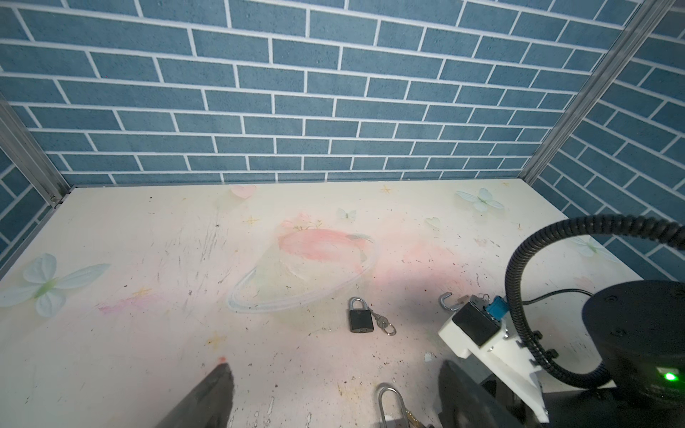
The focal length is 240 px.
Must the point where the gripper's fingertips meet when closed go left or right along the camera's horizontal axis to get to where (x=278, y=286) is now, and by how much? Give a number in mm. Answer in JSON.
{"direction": "left", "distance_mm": 87}

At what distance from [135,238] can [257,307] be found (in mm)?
253

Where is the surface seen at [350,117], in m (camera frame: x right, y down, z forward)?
(0.037, -0.240, 0.530)

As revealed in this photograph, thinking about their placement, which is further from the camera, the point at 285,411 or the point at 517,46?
the point at 517,46

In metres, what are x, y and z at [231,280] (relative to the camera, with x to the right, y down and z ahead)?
(-0.160, 0.068, 0.378)

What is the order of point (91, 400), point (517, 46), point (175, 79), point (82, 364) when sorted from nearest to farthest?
point (91, 400)
point (82, 364)
point (175, 79)
point (517, 46)

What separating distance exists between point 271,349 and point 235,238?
0.205 metres

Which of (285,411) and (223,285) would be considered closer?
(285,411)

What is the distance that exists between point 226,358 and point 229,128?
40.7 centimetres

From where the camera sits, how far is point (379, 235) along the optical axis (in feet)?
1.587

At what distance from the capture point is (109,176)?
0.509m

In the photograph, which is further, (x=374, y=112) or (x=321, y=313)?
(x=374, y=112)

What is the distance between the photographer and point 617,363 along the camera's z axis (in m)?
0.139

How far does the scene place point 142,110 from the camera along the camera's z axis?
443mm

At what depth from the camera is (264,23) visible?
396mm

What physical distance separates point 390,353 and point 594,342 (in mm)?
220

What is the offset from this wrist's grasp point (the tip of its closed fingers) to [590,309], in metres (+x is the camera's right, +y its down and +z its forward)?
(0.176, -0.004, 0.069)

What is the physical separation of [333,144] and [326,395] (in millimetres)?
468

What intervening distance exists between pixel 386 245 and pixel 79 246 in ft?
1.710

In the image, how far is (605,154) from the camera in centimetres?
59.0

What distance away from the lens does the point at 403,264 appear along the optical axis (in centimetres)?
44.2

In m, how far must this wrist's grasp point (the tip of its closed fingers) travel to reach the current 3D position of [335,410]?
0.234

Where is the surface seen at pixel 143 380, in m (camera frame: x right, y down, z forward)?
(-0.220, 0.158, 0.278)

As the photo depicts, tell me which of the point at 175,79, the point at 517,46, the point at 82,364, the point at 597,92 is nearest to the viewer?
the point at 82,364

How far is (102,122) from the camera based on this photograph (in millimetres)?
443

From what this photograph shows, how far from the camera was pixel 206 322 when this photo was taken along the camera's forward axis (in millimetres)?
331

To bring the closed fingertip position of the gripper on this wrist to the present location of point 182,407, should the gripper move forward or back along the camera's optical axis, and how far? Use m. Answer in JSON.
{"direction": "back", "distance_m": 0.026}
